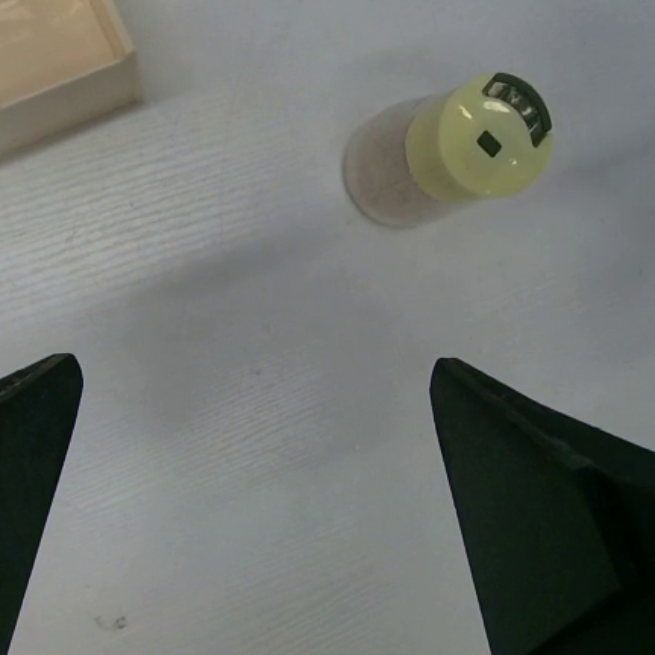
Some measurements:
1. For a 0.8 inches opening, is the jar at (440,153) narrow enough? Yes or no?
no
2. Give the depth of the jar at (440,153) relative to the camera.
8.6 inches
